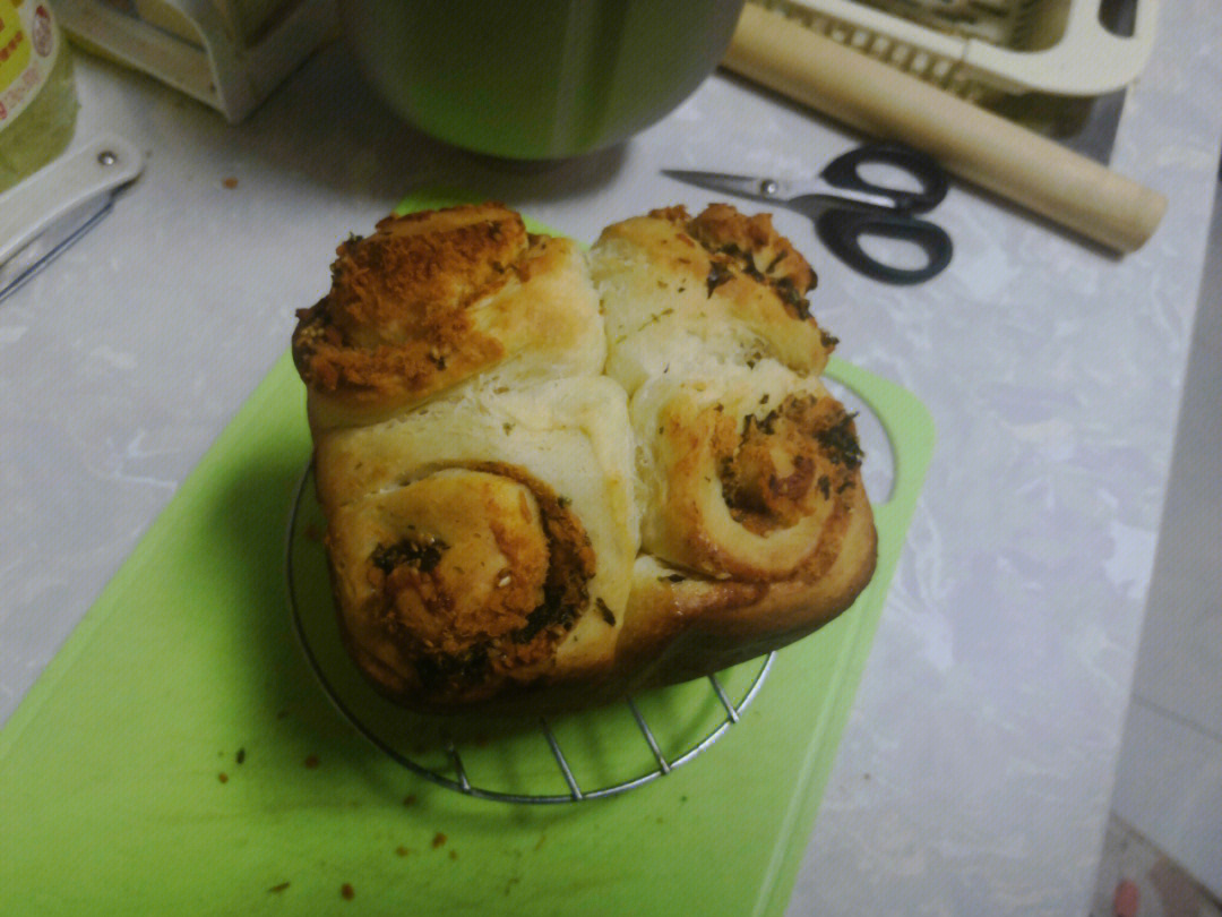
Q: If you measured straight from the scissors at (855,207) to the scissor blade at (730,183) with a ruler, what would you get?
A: approximately 5.2 cm
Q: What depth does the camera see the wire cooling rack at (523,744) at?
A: approximately 38.1 cm
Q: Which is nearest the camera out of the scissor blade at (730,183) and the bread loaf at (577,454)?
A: the bread loaf
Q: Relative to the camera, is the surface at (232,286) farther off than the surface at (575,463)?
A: yes
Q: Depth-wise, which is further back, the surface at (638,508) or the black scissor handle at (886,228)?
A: the black scissor handle at (886,228)
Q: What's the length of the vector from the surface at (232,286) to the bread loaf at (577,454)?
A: approximately 18.8 cm
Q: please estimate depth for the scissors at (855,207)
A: approximately 48.4 cm
